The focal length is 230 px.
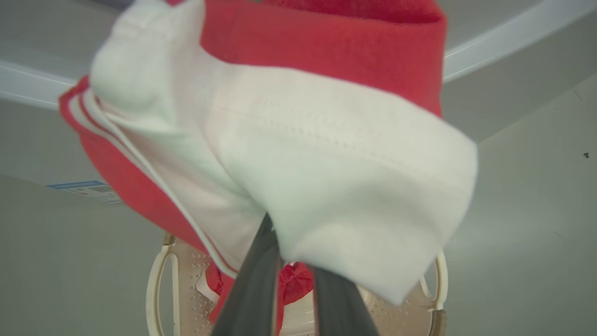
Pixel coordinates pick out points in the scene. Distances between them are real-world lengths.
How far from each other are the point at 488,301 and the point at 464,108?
1.356 ft

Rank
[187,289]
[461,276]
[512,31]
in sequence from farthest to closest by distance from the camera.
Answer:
[461,276]
[187,289]
[512,31]

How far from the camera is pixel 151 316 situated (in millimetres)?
206

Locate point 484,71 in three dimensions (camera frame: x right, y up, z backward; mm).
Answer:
(137, 79, -162)

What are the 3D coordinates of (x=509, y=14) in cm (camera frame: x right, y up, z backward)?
(12.7, 9.9, -12.8)

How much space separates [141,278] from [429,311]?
384 mm

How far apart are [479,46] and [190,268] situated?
1.106ft

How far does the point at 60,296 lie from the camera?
0.992 ft

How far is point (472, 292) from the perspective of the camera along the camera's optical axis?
42.2cm

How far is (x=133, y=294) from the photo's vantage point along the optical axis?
0.32m

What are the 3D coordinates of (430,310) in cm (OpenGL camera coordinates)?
(14.1, -14.1, -23.7)

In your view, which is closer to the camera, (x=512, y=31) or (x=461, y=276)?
(x=512, y=31)

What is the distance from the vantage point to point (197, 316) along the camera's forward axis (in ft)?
0.86

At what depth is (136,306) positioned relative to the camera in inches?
12.53

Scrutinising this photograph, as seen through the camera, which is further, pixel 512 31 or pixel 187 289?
pixel 187 289

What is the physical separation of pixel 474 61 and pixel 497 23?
0.02 m

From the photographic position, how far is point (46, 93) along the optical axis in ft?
0.47

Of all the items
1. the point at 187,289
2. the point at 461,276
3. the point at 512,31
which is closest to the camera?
the point at 512,31

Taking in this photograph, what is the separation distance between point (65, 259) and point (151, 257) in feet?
0.40

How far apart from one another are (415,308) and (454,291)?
23.8 cm

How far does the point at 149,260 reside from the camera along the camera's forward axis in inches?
13.17

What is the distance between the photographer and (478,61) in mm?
151
